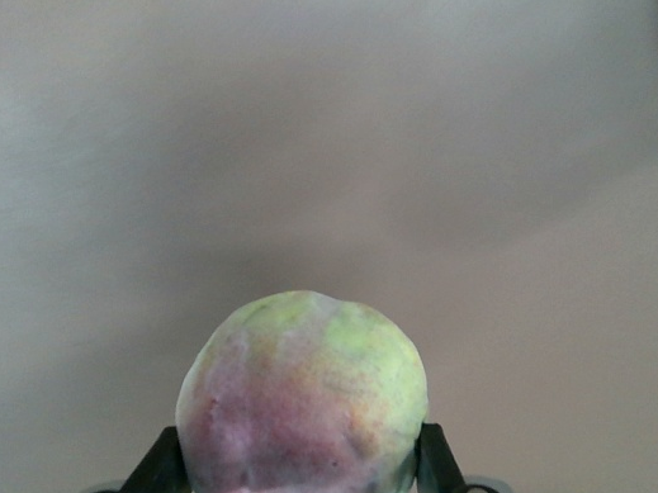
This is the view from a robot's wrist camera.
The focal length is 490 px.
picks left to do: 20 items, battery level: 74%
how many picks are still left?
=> there are 20 items left to pick.
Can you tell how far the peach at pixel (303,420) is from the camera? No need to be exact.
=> Around 12cm.
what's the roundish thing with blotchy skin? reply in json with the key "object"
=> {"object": "fruit"}
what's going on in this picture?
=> a mango-like fruit is held between two black gripper fingers, with a plain, blurry greyish-beige surface behind it.
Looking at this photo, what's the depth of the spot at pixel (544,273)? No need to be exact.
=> Looks like 28cm.
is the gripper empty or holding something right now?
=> it's holding something between its fingers.
